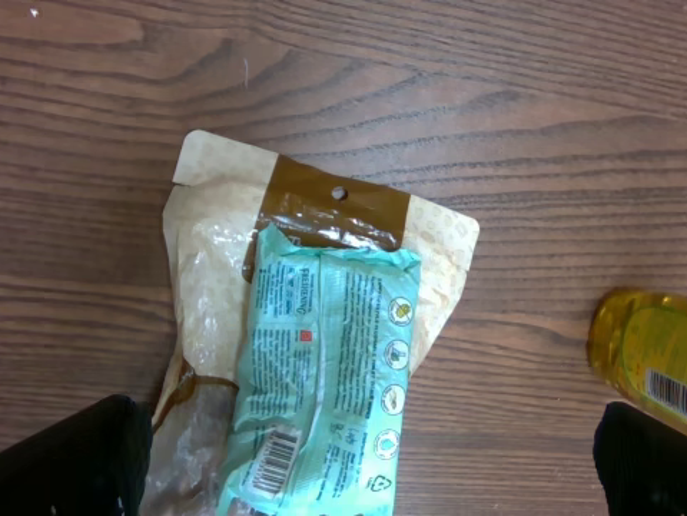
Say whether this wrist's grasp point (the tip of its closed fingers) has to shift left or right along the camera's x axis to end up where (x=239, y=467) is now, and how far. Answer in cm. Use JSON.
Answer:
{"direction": "left", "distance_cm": 4.6}

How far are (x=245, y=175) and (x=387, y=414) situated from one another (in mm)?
126

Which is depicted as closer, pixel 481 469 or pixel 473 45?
pixel 473 45

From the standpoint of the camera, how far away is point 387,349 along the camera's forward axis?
202 millimetres

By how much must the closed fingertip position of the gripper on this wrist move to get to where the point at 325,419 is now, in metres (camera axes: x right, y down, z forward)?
(-0.011, 0.035, 0.106)

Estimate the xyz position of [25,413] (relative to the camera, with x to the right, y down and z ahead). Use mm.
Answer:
(-156, 76, 233)

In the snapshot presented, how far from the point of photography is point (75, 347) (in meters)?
0.231

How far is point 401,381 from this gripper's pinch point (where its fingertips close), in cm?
11.0

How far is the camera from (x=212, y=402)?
0.671 feet

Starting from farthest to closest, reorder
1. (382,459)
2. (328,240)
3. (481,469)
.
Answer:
(481,469), (328,240), (382,459)

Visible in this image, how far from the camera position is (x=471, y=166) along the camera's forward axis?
0.243 meters

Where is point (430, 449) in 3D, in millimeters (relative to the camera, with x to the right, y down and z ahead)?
(50, 109, 263)

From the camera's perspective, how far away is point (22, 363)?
23.0 cm

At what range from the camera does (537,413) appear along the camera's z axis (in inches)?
10.57

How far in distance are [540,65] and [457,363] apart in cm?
16.6

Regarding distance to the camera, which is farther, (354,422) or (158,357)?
(158,357)

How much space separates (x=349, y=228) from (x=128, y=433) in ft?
0.479

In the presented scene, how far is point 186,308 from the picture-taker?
0.208 meters

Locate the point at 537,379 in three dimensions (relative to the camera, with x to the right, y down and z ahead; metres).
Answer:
(0.113, 0.071, 0.265)

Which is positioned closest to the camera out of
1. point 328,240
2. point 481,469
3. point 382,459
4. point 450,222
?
point 382,459

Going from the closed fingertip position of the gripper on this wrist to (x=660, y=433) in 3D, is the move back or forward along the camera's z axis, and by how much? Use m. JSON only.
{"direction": "back", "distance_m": 0.020}

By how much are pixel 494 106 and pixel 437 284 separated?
0.321 feet

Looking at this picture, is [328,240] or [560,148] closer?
[328,240]

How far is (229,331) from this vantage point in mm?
207

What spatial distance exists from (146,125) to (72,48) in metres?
0.045

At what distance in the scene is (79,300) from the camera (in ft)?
0.749

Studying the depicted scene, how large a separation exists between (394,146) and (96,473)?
0.632ft
